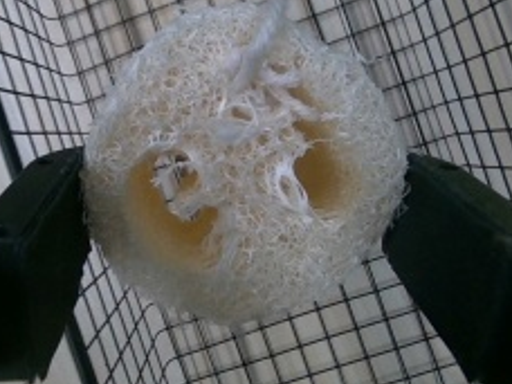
- What width must the gripper clear to close on the loofah located at 245,171 in mm?
= 48
